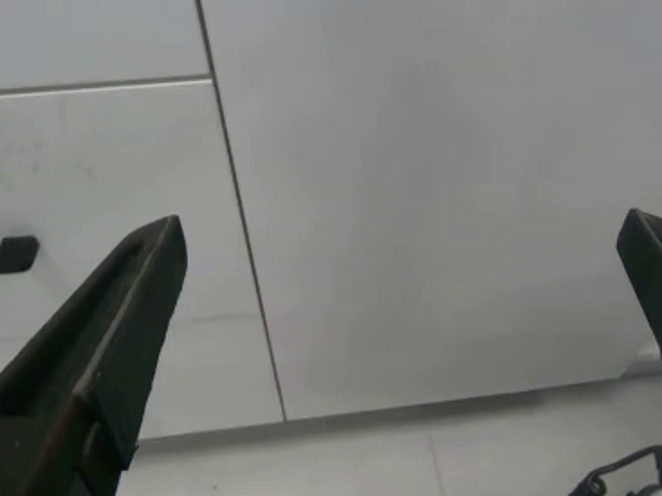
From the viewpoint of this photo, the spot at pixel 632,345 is 23.7 inches away.
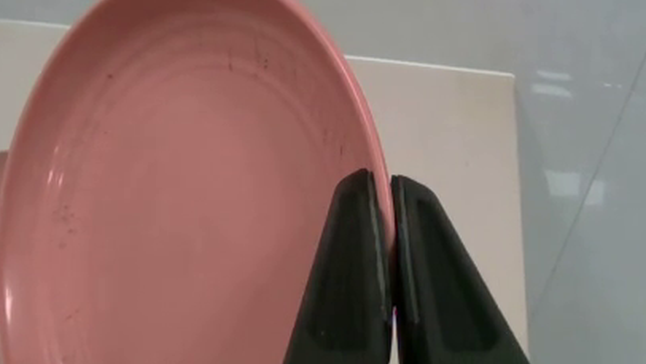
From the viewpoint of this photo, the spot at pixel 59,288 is 8.3 inches away.
